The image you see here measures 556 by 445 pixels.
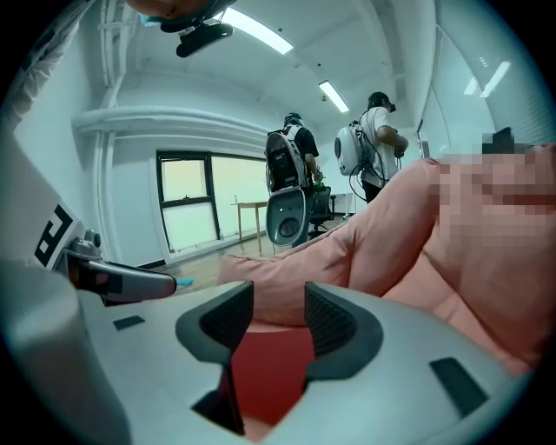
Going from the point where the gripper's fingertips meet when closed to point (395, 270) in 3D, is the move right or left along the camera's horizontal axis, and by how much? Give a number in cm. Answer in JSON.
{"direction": "right", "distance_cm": 23.7}

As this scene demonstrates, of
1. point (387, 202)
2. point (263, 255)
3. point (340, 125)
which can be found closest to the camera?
point (387, 202)

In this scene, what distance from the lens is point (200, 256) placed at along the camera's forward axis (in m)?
1.819

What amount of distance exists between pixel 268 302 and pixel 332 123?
4.891 m

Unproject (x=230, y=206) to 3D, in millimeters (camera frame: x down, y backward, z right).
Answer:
(-292, -2589, -987)

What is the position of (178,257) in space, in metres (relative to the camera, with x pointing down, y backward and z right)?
(0.559, -1.656, -1.510)

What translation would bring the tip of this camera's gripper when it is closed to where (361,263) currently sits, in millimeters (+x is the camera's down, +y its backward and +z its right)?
(41, -143, 187)

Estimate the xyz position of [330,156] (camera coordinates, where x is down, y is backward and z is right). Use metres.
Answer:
(-2.026, -3.764, 1.644)

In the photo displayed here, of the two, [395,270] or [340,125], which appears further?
[340,125]

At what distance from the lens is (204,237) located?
2214 mm

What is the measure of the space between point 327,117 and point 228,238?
4473 mm

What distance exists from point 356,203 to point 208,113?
4003 mm

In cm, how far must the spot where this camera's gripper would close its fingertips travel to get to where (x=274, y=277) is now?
22.2

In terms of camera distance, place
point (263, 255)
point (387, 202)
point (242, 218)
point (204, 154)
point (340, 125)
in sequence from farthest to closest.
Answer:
point (340, 125), point (242, 218), point (204, 154), point (263, 255), point (387, 202)

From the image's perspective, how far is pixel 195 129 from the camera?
157.1 cm

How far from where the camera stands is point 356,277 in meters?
0.251

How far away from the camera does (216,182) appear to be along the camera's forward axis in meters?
2.331

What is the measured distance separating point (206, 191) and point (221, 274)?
231.3 centimetres

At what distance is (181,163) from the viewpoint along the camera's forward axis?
6.035 feet

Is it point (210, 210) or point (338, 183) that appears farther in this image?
point (338, 183)

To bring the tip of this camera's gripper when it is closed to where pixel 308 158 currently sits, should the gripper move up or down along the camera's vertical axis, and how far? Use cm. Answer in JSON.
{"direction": "up", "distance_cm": 55.5}

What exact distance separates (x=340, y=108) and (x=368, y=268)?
3.544 meters

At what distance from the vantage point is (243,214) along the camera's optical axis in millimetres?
2829

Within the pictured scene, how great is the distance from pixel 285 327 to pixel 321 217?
5.593 ft

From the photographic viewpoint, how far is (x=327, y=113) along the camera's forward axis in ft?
10.214

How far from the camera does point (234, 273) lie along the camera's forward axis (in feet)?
1.116
